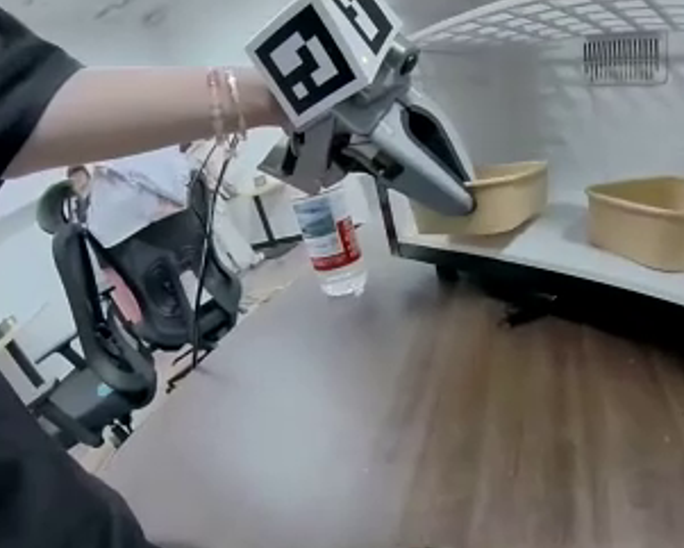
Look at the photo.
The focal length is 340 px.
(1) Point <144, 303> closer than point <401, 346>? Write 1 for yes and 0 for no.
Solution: 0
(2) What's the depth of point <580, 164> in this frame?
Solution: 39 cm
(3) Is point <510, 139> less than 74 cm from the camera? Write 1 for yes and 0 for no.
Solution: 1
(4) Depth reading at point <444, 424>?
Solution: 20 cm
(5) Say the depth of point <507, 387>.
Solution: 21 cm
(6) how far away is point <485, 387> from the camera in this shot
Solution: 22 cm
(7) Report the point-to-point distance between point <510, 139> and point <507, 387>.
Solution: 39 cm
